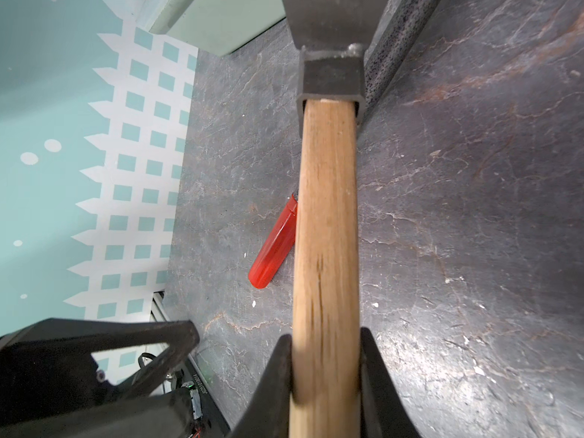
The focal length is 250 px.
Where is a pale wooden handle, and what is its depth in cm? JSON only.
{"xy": [326, 295], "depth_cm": 8.0}
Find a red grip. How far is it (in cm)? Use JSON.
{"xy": [279, 243], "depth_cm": 24.6}
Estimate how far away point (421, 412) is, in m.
0.166
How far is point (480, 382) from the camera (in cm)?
14.5
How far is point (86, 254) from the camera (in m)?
0.498
